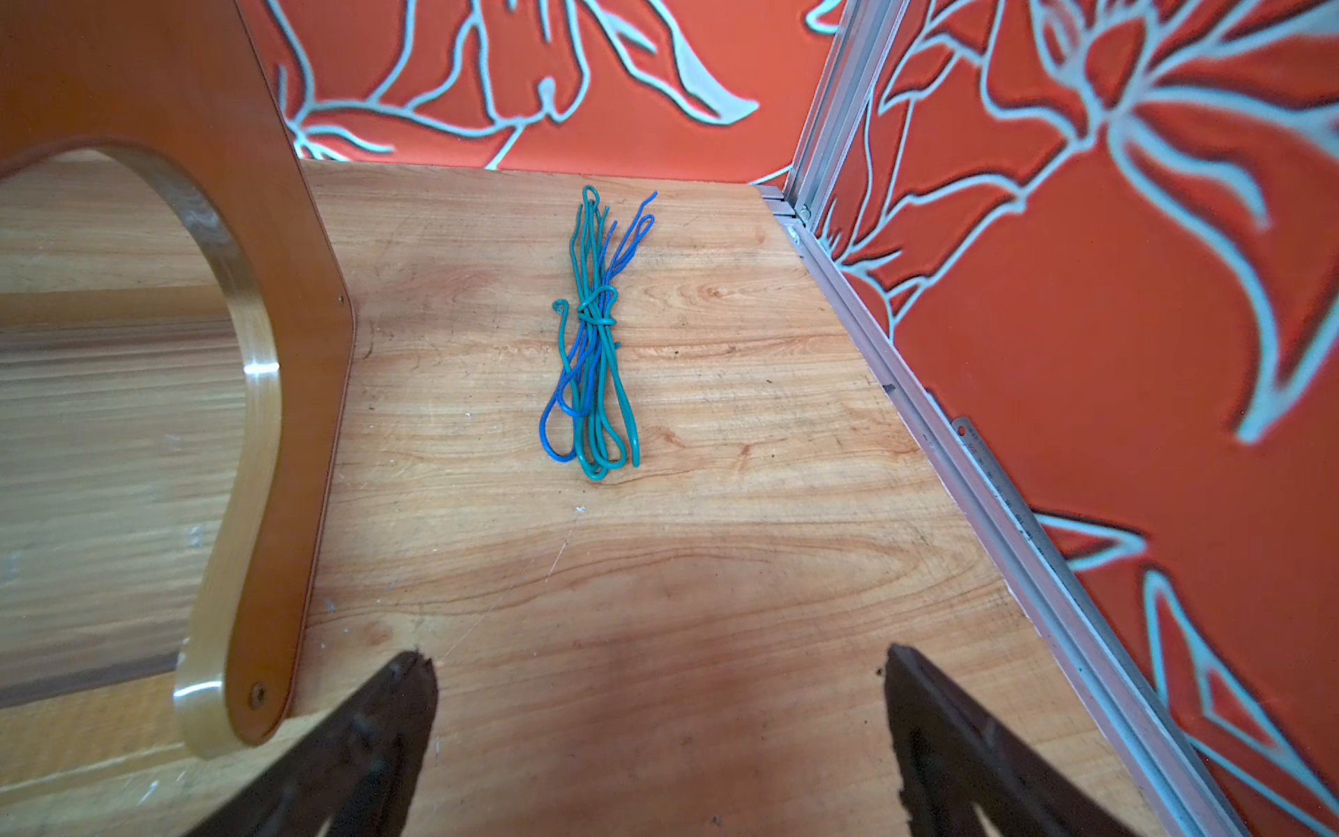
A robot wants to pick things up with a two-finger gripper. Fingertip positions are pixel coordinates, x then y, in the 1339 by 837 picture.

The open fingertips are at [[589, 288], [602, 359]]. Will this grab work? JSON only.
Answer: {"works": false, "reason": "too_narrow"}

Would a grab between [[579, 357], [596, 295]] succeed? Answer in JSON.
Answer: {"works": false, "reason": "finger_hits_object"}

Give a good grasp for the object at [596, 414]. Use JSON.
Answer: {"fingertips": [[538, 342], [633, 356]]}

